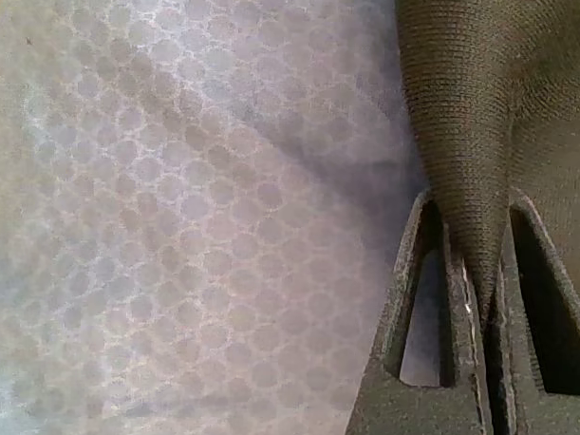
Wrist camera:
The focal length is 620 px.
depth reading for the patterned sheet near (168, 201) = 14.7 centimetres
point (165, 138) z distance from camera = 15.0 centimetres
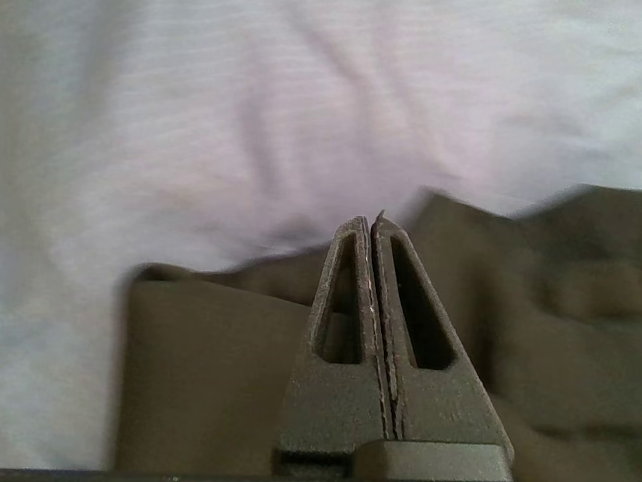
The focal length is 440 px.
depth reading for point (183, 59) = 23.6 centimetres
point (199, 215) z distance from camera = 22.3 centimetres
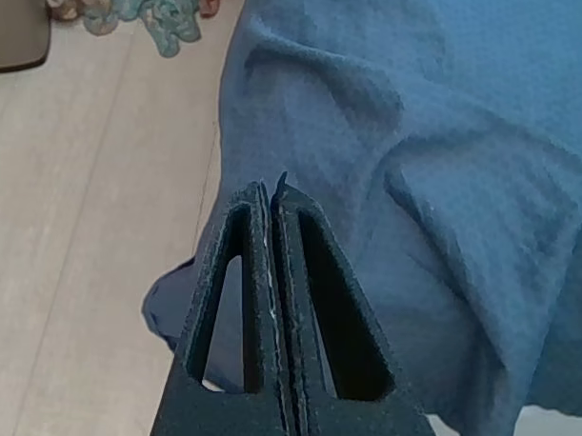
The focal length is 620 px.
depth reading for point (168, 180) = 113.7 centimetres
point (302, 159) z distance from camera = 39.8 centimetres
